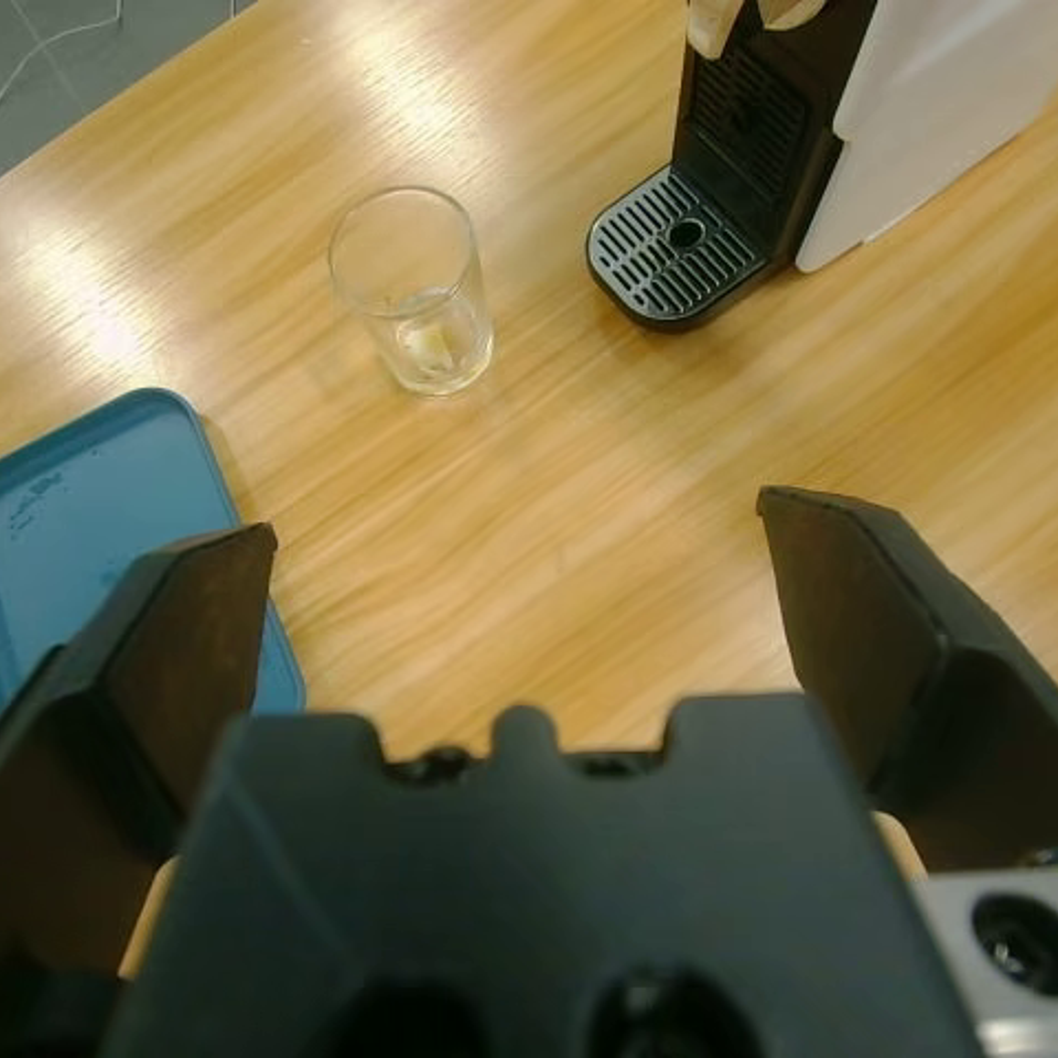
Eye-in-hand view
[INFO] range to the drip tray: 35.9 cm
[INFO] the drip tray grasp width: 8.5 cm
